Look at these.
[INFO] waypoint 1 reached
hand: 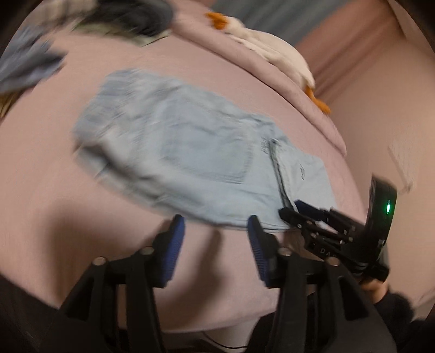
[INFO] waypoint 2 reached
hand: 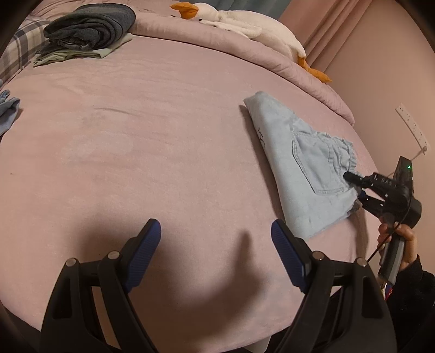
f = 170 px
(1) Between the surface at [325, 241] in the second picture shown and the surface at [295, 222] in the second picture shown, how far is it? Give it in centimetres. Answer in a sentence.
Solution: The vector from the surface at [295, 222] in the second picture shown to the surface at [325, 241] in the second picture shown has a length of 7.6 centimeters.
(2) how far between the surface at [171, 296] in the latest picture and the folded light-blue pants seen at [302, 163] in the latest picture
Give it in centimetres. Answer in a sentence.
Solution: The vector from the surface at [171, 296] in the latest picture to the folded light-blue pants seen at [302, 163] in the latest picture has a length of 19.2 centimeters.
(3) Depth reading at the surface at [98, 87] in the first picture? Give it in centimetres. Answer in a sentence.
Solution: The depth at the surface at [98, 87] in the first picture is 15.4 centimeters.
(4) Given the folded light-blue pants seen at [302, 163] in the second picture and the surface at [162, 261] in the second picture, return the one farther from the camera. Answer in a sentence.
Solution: Between the surface at [162, 261] in the second picture and the folded light-blue pants seen at [302, 163] in the second picture, the one that lies farther from the camera is the folded light-blue pants seen at [302, 163] in the second picture.
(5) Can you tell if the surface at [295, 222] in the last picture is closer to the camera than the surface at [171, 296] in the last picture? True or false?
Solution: false
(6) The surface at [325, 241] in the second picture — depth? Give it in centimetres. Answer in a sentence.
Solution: The surface at [325, 241] in the second picture sits 17.6 centimeters from the camera.
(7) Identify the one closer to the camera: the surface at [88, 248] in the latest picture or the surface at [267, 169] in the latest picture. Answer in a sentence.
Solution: Out of the surface at [88, 248] in the latest picture and the surface at [267, 169] in the latest picture, closest to the camera is the surface at [88, 248] in the latest picture.
